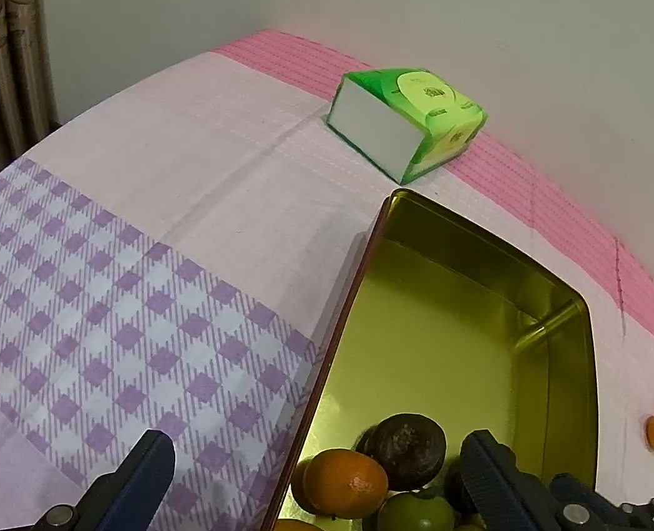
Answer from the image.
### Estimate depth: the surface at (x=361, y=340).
22.0 cm

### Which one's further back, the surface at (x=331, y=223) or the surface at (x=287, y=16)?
the surface at (x=287, y=16)

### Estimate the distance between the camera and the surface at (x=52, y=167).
23.2 cm

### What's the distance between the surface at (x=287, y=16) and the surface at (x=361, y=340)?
47.3 cm

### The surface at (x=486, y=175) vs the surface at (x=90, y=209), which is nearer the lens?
the surface at (x=90, y=209)

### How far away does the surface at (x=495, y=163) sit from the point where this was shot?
41.4 cm

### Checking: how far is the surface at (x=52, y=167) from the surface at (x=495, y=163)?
44.3 cm

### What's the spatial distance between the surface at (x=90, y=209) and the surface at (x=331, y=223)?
16.6 cm

